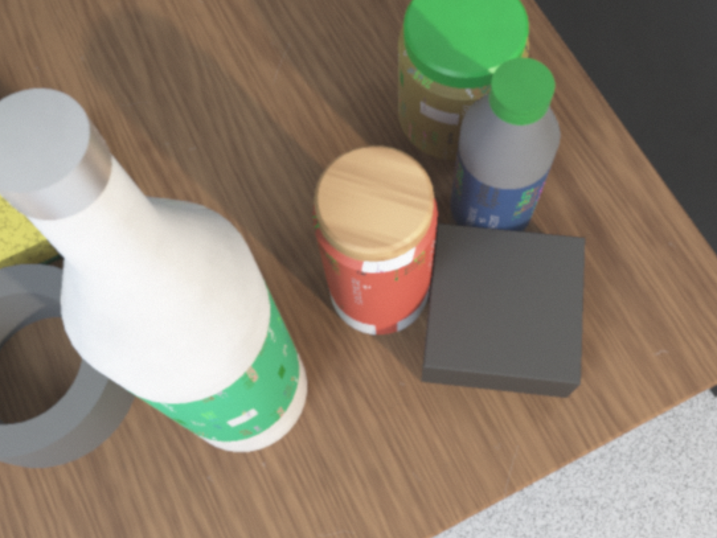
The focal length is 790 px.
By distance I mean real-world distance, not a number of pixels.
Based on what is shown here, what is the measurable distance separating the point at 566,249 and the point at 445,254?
2.80 inches

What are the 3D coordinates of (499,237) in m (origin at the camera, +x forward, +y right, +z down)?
(0.467, 0.083, -0.019)

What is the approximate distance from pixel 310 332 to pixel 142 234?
0.26 metres

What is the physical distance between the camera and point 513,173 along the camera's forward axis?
0.41m

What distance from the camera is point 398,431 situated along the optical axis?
1.544ft

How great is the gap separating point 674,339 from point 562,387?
0.287 feet

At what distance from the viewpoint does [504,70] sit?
1.249 feet

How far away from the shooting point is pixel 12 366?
0.50 m

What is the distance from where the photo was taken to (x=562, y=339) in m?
0.44

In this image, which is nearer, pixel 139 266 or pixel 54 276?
pixel 139 266

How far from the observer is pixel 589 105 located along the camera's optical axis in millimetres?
542

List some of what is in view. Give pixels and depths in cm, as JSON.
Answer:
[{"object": "bottle", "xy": [147, 278], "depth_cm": 26.0}, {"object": "jar", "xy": [454, 56], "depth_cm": 44.4}]

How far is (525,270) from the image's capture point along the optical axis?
0.46 metres

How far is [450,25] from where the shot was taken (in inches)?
17.76

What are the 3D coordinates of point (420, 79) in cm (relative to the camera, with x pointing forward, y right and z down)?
(46.1, 3.6, -11.0)

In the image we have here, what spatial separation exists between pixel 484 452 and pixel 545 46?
0.29 m

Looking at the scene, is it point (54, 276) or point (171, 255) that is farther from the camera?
point (54, 276)

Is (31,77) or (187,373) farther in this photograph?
(31,77)
